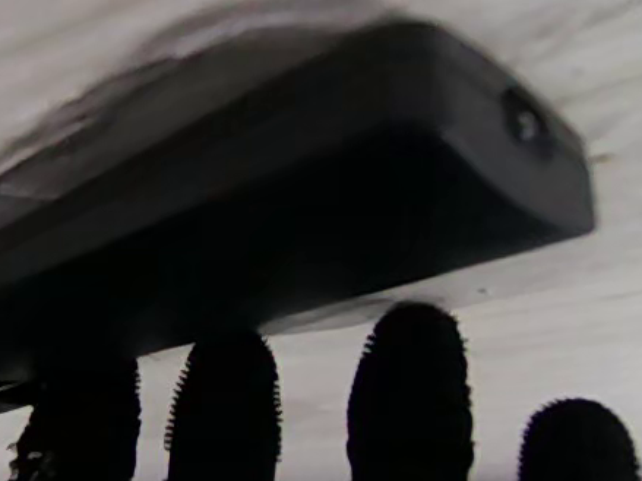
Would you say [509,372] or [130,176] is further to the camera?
[509,372]

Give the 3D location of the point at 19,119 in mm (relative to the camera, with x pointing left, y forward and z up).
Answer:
(31, 80, 13)

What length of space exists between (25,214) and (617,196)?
2.96 inches

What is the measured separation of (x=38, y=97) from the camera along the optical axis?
0.255ft

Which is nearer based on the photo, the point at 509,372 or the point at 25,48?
the point at 25,48

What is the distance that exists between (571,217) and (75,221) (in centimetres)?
5.1

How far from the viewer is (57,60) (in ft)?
0.240

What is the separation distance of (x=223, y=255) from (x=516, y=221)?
0.029 m

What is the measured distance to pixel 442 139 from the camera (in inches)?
2.76

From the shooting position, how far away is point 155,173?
0.081 meters

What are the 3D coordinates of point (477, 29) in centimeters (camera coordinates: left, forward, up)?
(-1.2, 7.4, 1.8)

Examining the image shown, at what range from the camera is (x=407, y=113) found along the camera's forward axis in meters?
0.069

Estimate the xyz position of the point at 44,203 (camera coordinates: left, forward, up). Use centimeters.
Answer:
(3.3, 9.1, 0.5)

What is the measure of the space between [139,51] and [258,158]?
0.015m

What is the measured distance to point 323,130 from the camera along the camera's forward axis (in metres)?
0.071

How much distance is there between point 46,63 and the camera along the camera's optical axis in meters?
0.073

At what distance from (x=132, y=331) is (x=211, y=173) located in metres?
0.040

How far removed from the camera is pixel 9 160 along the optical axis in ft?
0.284

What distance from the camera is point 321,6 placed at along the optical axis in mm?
70

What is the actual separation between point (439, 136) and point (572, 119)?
0.087ft
